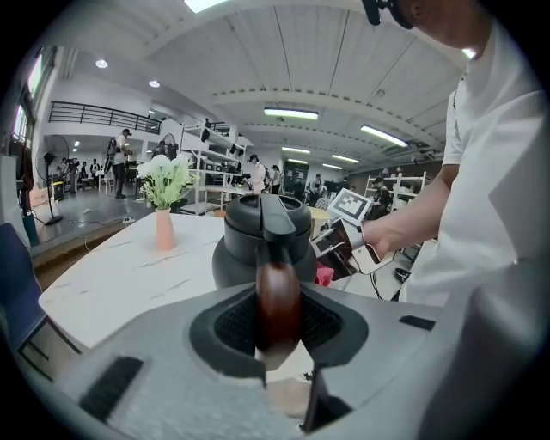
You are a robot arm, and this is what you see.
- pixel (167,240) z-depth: 33 cm.
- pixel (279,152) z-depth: 517 cm.
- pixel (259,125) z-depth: 389 cm.
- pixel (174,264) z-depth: 29 cm.
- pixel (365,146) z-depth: 372 cm.
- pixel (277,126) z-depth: 389 cm.
